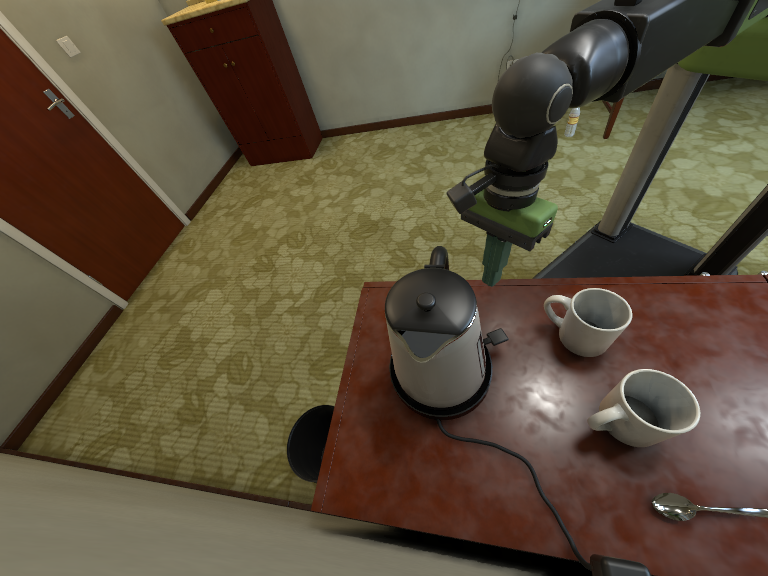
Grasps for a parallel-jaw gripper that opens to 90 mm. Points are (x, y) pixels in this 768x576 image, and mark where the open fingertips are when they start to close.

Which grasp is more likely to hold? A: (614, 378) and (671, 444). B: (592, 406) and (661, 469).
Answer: A

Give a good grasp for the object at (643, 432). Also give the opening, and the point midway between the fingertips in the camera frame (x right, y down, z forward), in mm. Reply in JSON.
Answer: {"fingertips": [[605, 389], [682, 442]], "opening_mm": 90, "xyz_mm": [338, 165, 401]}

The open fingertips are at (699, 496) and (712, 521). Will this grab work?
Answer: Yes

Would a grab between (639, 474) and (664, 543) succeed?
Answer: No

